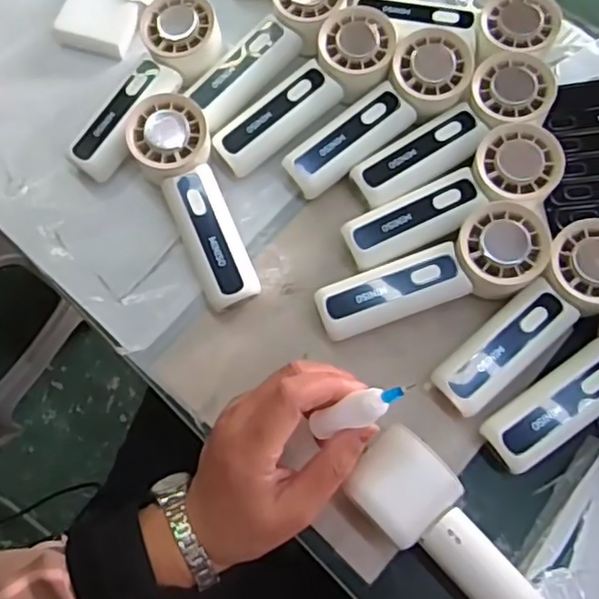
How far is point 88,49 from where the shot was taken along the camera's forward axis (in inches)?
20.81

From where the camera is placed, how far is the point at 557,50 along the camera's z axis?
53.7 centimetres

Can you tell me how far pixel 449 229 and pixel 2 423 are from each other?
2.956 ft

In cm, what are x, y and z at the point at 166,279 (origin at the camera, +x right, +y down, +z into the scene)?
(-9.8, -1.5, 47.9)

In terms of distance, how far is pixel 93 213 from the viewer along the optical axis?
0.491m

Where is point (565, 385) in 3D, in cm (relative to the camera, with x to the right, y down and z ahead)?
(16.6, 5.3, 42.0)

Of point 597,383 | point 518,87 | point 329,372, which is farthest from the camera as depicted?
point 518,87

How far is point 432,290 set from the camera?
1.464ft

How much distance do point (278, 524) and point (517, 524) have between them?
0.162 meters

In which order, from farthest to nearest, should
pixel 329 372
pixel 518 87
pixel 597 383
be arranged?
1. pixel 518 87
2. pixel 597 383
3. pixel 329 372

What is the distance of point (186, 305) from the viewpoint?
0.473 meters

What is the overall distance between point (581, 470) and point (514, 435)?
0.196 feet

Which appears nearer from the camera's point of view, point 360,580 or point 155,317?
point 360,580

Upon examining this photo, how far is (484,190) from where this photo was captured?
0.453 metres

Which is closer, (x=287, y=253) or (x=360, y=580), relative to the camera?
(x=360, y=580)

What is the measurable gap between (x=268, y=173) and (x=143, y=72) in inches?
4.78

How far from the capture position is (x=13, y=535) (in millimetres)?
1097

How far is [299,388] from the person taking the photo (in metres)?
0.364

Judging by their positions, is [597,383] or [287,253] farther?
[287,253]

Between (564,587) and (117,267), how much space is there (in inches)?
14.36

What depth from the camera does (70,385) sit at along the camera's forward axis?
46.32 inches

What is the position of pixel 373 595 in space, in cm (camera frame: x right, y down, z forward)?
(4.6, 18.4, 42.5)

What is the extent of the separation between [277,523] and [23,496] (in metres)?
0.884
